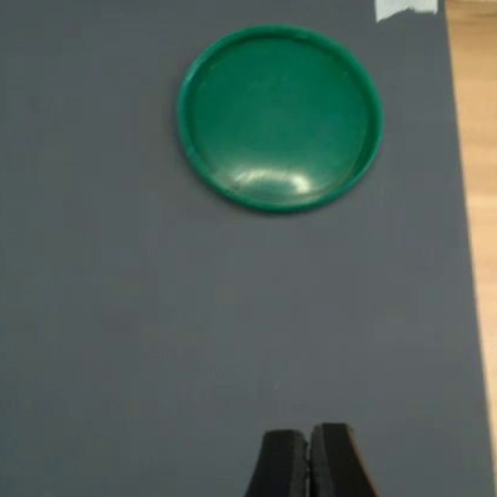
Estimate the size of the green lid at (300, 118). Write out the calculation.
Physical size: about 8.9 cm
Opposite edges: (177, 118), (382, 118)
Apparent size = 382 - 177 = 205 px
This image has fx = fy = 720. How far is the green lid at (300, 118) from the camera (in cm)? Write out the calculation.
Depth = focal length * physical size / apparent size = 720 * 8.9 / 205 = 31.3 cm
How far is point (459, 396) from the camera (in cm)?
28.7
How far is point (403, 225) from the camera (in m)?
0.31
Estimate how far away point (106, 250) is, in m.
0.29
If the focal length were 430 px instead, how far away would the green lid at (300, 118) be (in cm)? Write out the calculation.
Depth = focal length * physical size / apparent size = 430 * 8.9 / 205 = 18.7 cm
